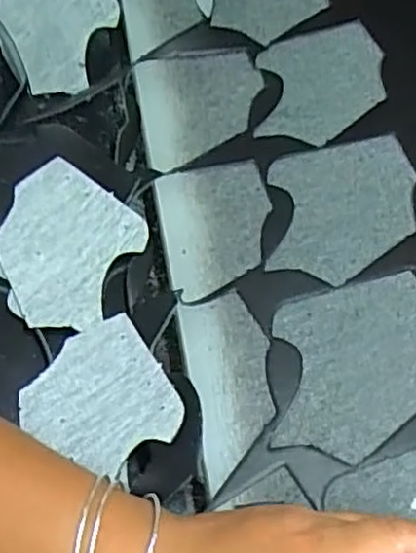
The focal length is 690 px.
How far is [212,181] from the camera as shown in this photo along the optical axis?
0.483m

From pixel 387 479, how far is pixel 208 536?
0.124 m

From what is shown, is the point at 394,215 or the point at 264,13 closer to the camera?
the point at 394,215

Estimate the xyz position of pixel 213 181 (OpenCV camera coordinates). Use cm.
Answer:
(0.4, -6.5, 48.3)

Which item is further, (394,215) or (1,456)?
(394,215)

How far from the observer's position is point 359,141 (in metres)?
0.504

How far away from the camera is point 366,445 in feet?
1.280

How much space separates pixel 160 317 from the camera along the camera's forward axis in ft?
1.412

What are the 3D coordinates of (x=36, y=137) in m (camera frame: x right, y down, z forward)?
(-0.127, -0.102, 0.521)

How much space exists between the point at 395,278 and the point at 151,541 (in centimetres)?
23.5

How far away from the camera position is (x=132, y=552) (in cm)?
30.2

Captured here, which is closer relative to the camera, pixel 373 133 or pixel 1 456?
pixel 1 456

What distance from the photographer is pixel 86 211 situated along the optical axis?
19.12 inches

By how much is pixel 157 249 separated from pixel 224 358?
0.115m

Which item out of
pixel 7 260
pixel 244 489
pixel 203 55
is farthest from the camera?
pixel 203 55

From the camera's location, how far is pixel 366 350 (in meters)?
0.421

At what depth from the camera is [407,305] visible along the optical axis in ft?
1.438

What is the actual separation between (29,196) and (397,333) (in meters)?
0.265

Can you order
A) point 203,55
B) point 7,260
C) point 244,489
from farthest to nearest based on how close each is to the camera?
point 203,55 > point 7,260 > point 244,489

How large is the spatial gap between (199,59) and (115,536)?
36.5 centimetres

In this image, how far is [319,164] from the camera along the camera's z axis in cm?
49.5

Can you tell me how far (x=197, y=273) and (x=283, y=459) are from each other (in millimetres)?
131

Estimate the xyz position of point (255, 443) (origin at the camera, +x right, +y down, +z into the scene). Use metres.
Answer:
(0.027, 0.095, 0.388)
